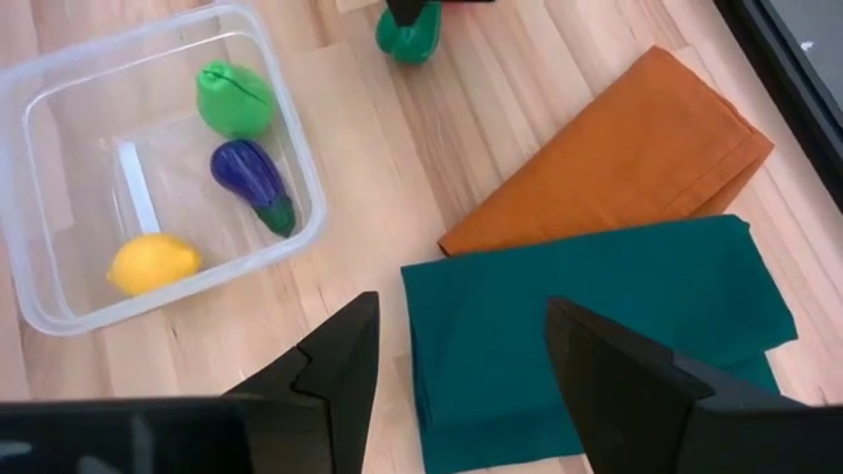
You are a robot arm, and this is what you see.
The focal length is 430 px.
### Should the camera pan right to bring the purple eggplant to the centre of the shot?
No

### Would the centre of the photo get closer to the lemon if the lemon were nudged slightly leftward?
No

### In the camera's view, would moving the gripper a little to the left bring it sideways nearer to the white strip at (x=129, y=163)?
Yes

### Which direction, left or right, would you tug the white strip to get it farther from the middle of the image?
Left

